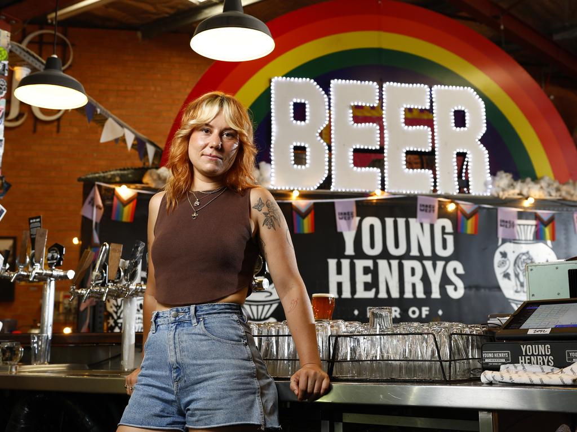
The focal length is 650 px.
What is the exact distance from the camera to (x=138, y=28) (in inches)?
368

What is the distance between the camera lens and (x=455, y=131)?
6406mm

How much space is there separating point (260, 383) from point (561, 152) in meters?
5.76

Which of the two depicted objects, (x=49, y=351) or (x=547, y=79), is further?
(x=547, y=79)

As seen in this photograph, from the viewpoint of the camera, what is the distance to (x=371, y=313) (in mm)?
1942

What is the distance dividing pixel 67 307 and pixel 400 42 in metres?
5.31

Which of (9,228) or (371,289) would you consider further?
(9,228)

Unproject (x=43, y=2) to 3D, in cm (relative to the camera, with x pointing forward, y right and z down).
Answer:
(598, -226, -197)

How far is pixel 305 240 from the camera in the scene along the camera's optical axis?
19.6 feet

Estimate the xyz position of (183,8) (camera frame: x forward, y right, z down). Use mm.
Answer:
(8594, -1391, -2748)

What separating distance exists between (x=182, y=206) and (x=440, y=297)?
4.69 metres

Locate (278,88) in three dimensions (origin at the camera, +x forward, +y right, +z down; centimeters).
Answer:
(612, -9, -120)

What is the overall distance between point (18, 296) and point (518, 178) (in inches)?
256

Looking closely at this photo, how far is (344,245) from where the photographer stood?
19.8 ft

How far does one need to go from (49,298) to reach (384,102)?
417cm

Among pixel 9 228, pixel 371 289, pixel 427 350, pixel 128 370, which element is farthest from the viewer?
pixel 9 228

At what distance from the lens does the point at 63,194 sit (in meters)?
8.98

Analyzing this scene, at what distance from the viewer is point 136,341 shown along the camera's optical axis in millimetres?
3715

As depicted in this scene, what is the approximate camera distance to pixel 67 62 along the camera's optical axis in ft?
29.7

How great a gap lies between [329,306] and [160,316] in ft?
2.46

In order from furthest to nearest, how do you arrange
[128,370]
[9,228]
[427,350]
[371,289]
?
[9,228]
[371,289]
[128,370]
[427,350]

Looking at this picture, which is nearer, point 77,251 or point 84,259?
point 84,259

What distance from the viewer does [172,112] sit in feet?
30.8
